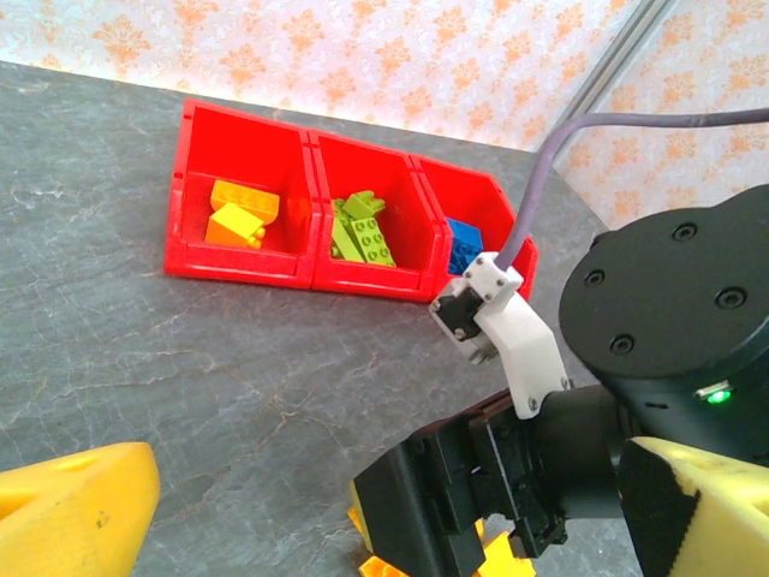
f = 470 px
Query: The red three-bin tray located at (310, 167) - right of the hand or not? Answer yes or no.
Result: No.
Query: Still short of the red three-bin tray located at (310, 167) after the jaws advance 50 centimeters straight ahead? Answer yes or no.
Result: No.
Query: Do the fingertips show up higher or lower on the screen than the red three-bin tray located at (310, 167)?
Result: Lower.
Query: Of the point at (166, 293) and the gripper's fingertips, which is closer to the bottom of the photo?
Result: The gripper's fingertips.
